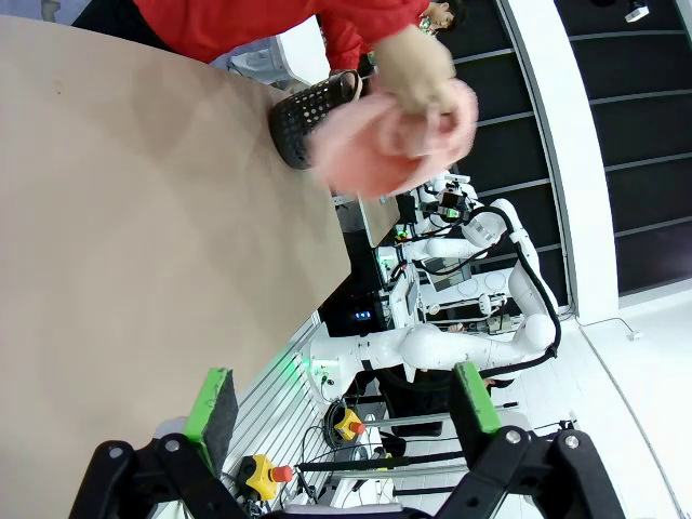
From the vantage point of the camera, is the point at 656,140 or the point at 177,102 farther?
the point at 656,140

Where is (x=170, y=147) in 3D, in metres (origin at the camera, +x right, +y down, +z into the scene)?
(-0.273, -0.185, 0.553)

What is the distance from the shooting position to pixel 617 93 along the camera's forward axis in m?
3.629

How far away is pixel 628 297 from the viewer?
14.012 feet

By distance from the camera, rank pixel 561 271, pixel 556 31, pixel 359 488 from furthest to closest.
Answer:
pixel 561 271, pixel 556 31, pixel 359 488

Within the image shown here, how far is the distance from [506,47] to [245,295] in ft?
15.847

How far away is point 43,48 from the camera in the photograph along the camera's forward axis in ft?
1.050

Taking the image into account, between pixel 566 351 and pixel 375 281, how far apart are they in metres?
3.194

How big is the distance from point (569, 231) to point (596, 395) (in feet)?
6.908

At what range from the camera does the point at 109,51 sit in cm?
43.3

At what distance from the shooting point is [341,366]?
1.125m

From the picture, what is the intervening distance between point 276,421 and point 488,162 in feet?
14.500

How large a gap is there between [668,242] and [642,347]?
170.3 centimetres

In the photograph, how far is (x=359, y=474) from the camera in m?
1.070

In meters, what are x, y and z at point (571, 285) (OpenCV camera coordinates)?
(2.981, 0.265, 4.576)

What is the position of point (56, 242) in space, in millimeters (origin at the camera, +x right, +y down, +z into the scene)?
(-309, -25, 341)

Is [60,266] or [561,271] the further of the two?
[561,271]

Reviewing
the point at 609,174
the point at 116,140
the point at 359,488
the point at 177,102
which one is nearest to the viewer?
the point at 116,140

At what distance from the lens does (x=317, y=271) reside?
1017 millimetres

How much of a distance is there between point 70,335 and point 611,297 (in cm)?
553.1

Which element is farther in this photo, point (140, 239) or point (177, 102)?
point (177, 102)

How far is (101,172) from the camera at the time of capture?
415mm

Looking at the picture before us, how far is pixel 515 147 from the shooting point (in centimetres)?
438.5
